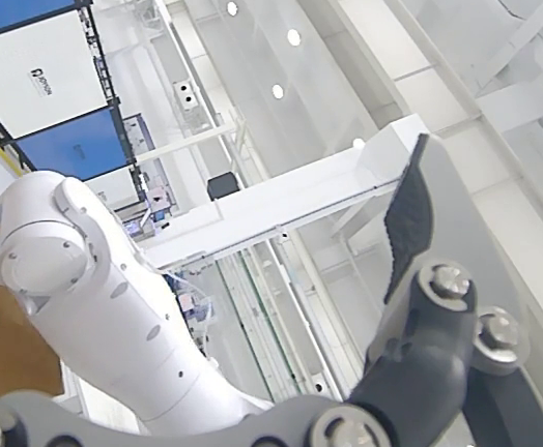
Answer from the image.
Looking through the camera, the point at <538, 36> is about 5.20 metres away.
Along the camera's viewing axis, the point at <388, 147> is 6.51 metres out.
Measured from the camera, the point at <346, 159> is 6.90 metres away.
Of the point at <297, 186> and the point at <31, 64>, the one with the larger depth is the point at <297, 186>.
